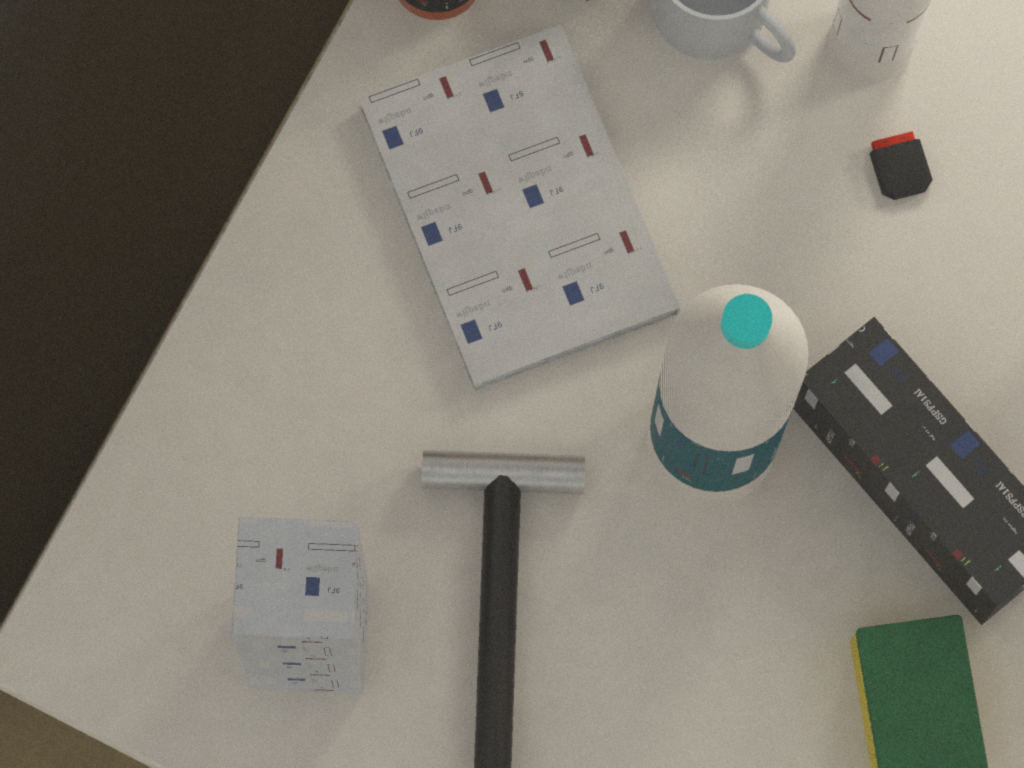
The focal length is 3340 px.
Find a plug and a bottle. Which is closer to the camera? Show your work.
Plug: at (900, 166), depth ~ 233.0 cm
Bottle: at (725, 393), depth ~ 203.6 cm
Depths: 203.6 < 233.0
Answer: bottle
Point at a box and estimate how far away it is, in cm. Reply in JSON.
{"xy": [920, 465], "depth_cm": 221.6}
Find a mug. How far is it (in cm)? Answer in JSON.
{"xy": [721, 28], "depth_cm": 230.1}
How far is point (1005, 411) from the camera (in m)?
2.297
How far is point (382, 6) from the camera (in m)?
2.368
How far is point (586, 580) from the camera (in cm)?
226.3
